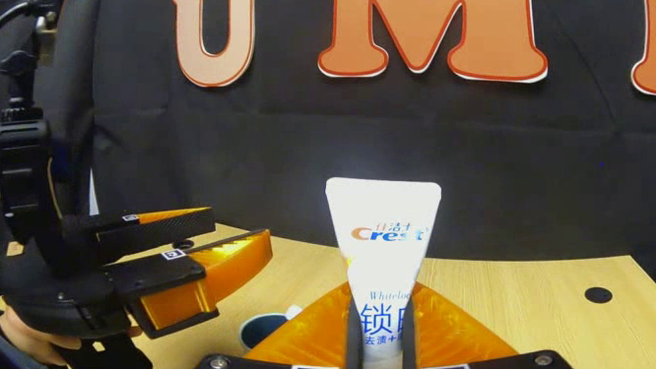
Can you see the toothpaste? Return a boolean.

true

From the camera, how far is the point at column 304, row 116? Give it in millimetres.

560 mm

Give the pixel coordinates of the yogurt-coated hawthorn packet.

no yogurt-coated hawthorn packet visible

